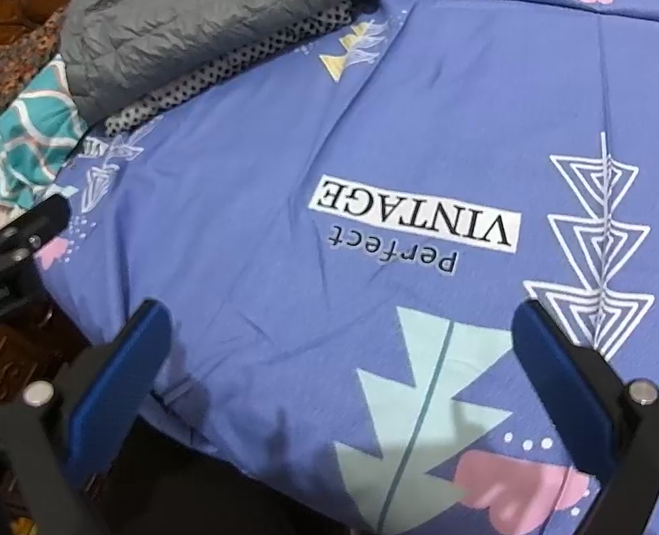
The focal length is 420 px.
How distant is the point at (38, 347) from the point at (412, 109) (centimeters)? Straight line: 67.9 centimeters.
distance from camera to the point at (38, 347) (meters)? Somewhere near 0.569 meters.
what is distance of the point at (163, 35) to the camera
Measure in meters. I'd estimate 0.464 meters.
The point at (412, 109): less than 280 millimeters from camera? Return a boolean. False
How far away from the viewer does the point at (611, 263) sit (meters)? Maybe 0.252 meters.
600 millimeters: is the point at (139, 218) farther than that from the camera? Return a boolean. False
